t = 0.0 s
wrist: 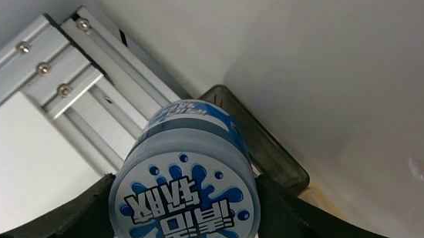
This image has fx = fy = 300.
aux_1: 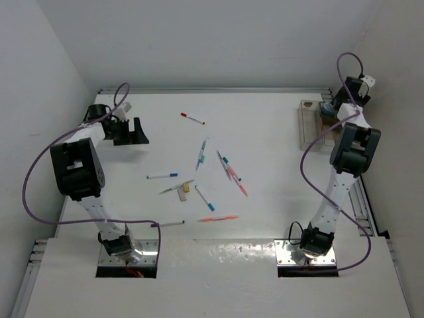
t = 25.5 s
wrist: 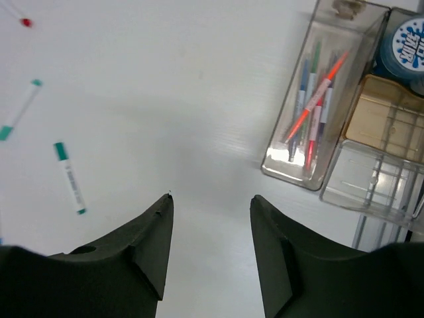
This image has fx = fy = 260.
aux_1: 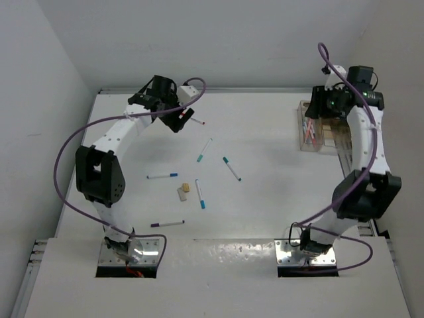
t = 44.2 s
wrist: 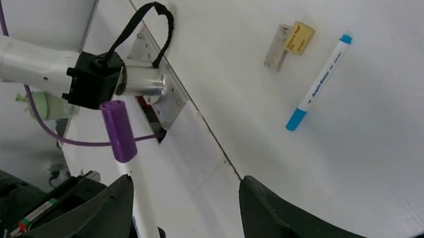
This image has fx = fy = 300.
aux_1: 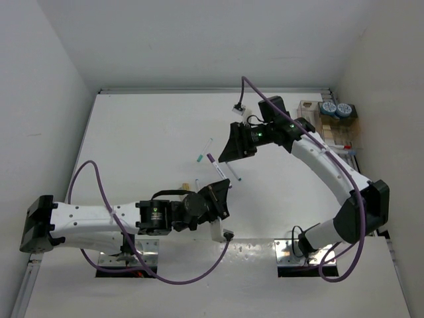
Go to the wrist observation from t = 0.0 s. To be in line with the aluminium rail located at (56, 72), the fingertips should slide 119 millimetres left.
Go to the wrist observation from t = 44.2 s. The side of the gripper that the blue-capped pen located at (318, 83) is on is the right.
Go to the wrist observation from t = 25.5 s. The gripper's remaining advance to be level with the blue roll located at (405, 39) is 203 millimetres.
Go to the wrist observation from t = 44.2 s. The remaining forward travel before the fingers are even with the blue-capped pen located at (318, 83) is 185 millimetres.
